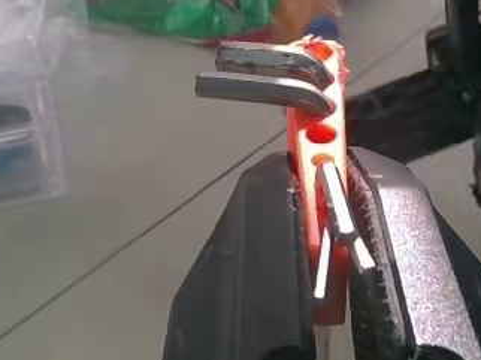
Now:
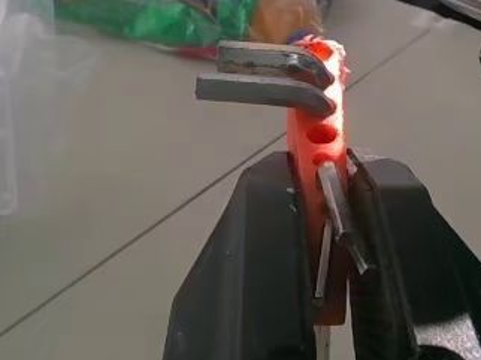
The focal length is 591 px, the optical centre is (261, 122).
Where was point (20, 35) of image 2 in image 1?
[57, 36]
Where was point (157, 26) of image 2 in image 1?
[186, 20]
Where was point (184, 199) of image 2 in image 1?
[213, 177]
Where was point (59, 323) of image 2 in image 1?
[103, 286]
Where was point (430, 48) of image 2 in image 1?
hidden
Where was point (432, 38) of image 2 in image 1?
hidden
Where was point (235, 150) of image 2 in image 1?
[259, 131]
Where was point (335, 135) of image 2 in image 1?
on the gripper
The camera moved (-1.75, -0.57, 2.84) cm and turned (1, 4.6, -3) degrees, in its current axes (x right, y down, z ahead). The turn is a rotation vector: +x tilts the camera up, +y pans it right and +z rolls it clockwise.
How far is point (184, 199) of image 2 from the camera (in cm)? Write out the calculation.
In image 1: (213, 177)
Lens distortion: small
Without the rotation = (213, 177) rotated by (-1, -4.6, 3) degrees = (162, 184)
Parallax in x = 162 - 184 = -22 px
Pixels from centre = 162 - 261 = -99 px
Depth = (focal length × move right - pixels from centre × move ahead) / parallax = (591 × (-1.75) - (-99) × 2.84) / (-22) = (-1034.25 - (-281.16)) / (-22) = -753.09 / (-22) = 34.2 cm
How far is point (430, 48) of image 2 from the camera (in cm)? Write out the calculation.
In image 1: hidden, so can't triangulate
Depth ≈ 59.8 cm
